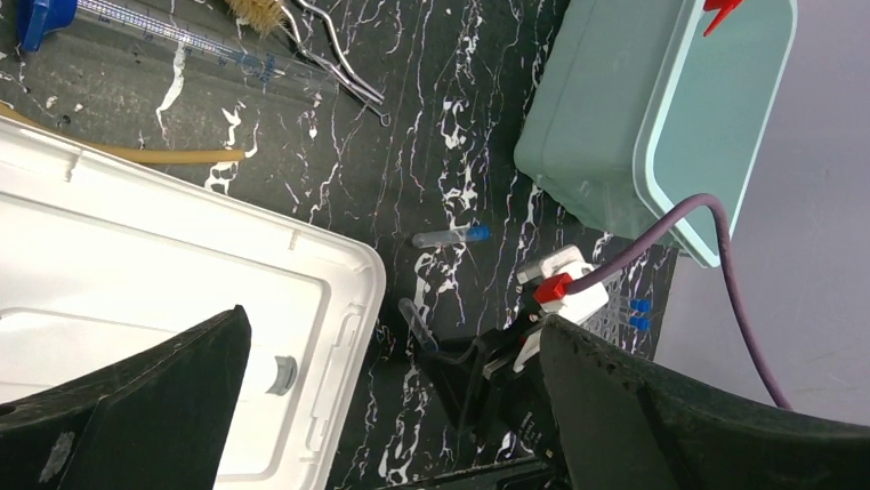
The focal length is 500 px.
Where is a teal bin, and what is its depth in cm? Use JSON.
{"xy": [647, 119], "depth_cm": 35.6}
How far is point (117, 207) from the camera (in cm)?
26.9
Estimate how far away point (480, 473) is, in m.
0.535
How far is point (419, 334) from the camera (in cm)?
43.9
